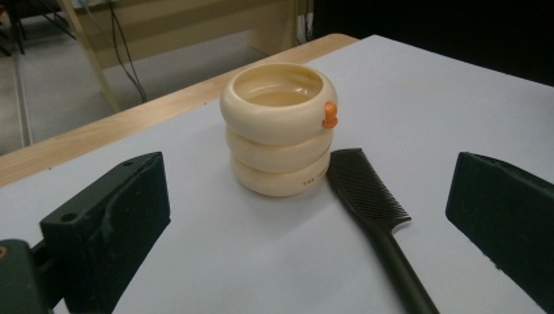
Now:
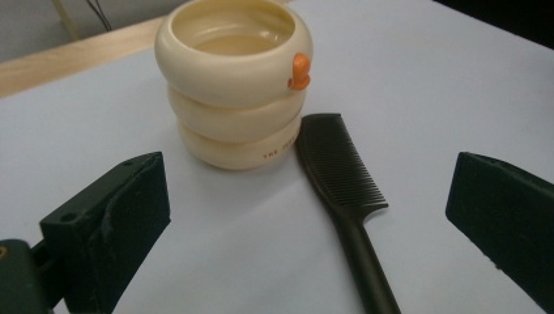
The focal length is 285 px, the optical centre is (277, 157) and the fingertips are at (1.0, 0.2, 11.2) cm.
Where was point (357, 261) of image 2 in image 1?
[391, 264]
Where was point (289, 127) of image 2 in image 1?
[322, 160]
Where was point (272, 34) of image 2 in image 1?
[304, 90]
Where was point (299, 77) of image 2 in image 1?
[330, 119]
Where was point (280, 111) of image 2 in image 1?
[315, 146]
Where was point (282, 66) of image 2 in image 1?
[316, 111]
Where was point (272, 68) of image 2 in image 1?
[308, 114]
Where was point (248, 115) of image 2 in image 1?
[292, 150]
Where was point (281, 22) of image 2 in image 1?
[310, 80]
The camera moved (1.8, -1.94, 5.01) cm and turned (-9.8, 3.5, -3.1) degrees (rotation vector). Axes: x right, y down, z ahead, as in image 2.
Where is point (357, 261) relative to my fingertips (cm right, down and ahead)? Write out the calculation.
In image 1: (391, 264)
Lens distortion: small
With the camera's turn undone = (391, 264) rotated by (9.8, -3.5, 3.1) degrees = (362, 215)
Parallax in y = 215 − 261 = -46 px
Pixels from centre = 215 − 157 = 58 px
Depth = (focal length × move down − pixels from centre × move ahead) / parallax = (285 × (-1.94) − 58 × 5.01) / (-46) = (-552.9 − 290.58) / (-46) = -843.48 / (-46) = 18.3 cm
Right of the camera = (x − centre x) × depth / focal length = (357 − 277) × 18.3 / 285 = 5.1 cm
Down from the camera = (y − centre y) × depth / focal length = (261 − 157) × 18.3 / 285 = 6.7 cm
From the fingertips = (right, down, depth) − fingertips = (5.1, 6.7, 18.3) − (1.0, 0.2, 11.2) = (4.1, 6.5, 7.1) cm
Between the fingers? no
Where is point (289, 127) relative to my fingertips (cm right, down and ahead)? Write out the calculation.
In image 1: (322, 160)
Lens distortion: small
With the camera's turn undone = (322, 160) rotated by (9.8, -3.5, 3.1) degrees = (306, 113)
Parallax in x = 306 − 289 = 17 px
Pixels from centre = 306 − 277 = 29 px
Depth = (focal length × move right − pixels from centre × move ahead) / parallax = (285 × 1.8 − 29 × 5.01) / 17 = (513 − 145.29) / 17 = 367.71 / 17 = 21.6 cm
Right of the camera = (x − centre x) × depth / focal length = (289 − 277) × 21.6 / 285 = 0.9 cm
Down from the camera = (y − centre y) × depth / focal length = (127 − 157) × 21.6 / 285 = -2.3 cm
From the fingertips = (right, down, depth) − fingertips = (0.9, -2.3, 21.6) − (1.0, 0.2, 11.2) = (-0.1, -2.5, 10.4) cm
Between the fingers? no
